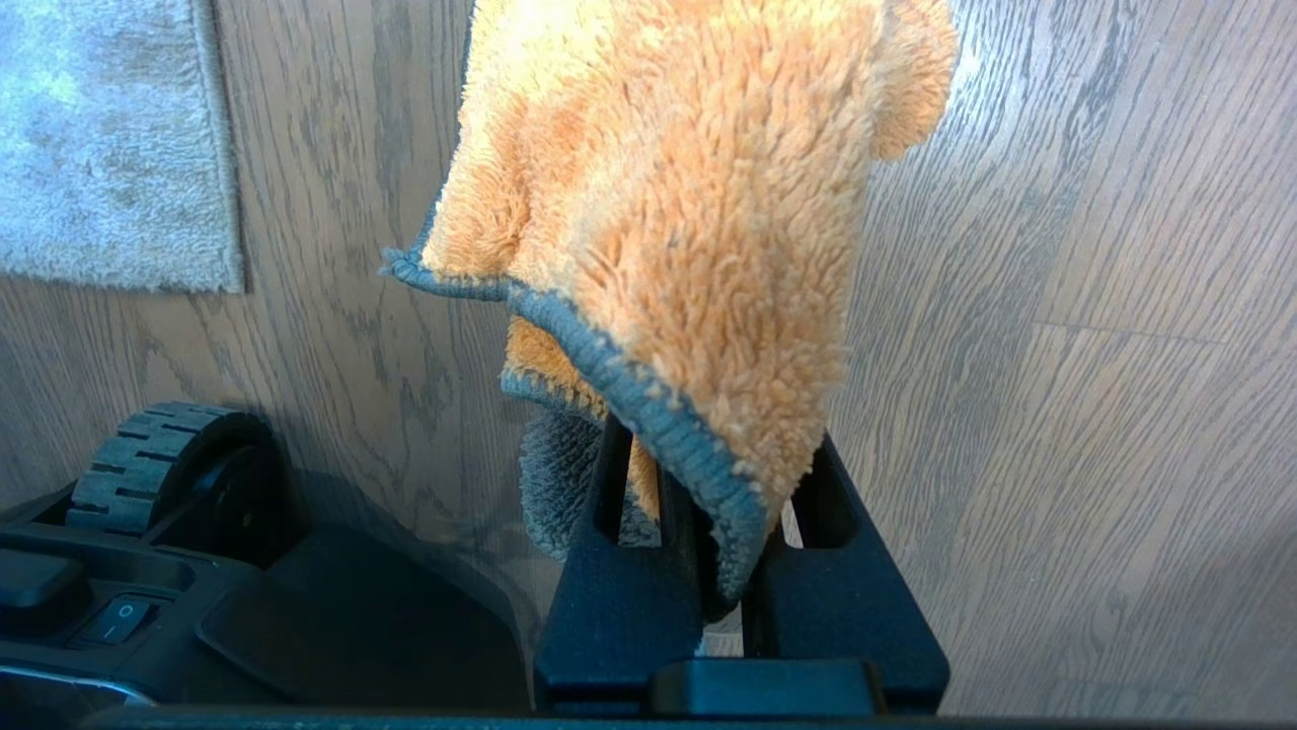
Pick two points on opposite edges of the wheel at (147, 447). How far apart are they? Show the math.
Physical size ≈ 6.4 cm
Endpoints: (129, 419), (182, 499)
Size in the image = √((182 − 129)² + (499 − 419)²) = 96 px
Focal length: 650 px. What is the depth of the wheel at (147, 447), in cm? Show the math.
Depth = focal length × physical size / size in the image = 650 × 6.4 / 96 = 43.3 cm
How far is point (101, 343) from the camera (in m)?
0.48
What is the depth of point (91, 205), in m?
0.41
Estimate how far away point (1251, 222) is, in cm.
39.5
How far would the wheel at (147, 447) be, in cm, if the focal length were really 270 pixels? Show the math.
Depth = focal length × physical size / size in the image = 270 × 6.4 / 96 = 18.0 cm
